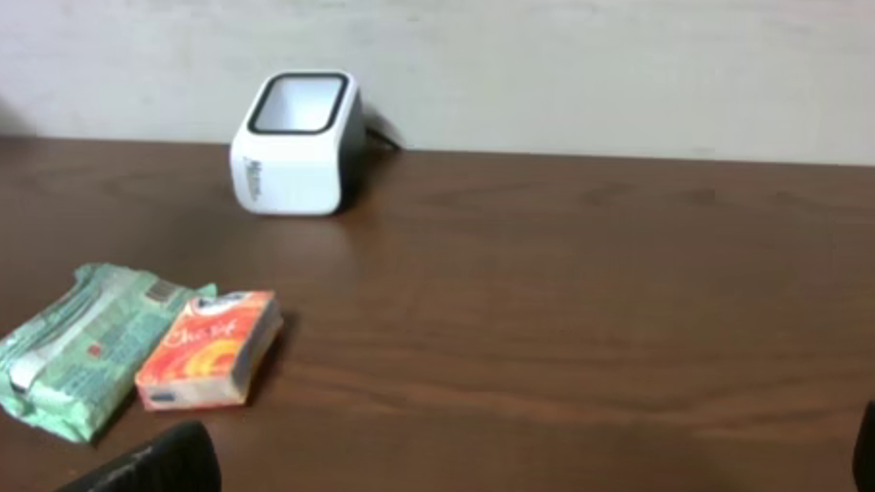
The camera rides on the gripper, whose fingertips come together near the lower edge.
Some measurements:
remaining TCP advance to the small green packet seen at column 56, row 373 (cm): 18.1
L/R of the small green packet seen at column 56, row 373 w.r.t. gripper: left
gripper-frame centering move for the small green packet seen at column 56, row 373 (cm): left by 23.5, down by 11.7
